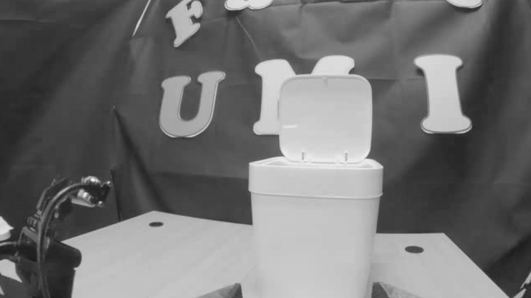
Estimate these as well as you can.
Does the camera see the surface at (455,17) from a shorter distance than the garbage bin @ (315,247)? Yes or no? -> no
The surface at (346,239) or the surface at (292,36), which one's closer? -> surface at (346,239)
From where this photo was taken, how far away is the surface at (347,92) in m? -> 0.506
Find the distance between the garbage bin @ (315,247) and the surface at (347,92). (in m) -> 0.340
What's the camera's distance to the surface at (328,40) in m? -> 0.861
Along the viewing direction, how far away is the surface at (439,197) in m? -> 0.689
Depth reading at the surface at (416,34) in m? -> 0.729
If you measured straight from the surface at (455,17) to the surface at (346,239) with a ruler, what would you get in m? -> 0.926
